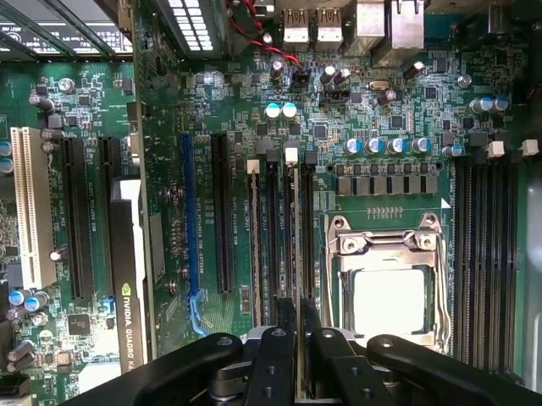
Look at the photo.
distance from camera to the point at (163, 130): 0.145 m
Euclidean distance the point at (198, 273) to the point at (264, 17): 0.143 m
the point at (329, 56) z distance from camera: 0.190 m
